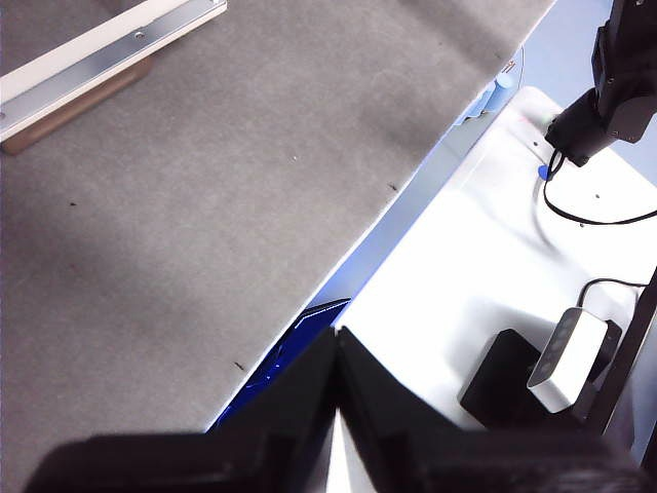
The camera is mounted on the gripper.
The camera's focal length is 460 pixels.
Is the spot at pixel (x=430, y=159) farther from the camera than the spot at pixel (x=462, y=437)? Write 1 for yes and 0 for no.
1
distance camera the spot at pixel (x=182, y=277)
0.362 meters
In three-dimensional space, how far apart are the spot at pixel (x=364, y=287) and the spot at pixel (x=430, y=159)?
0.166 meters
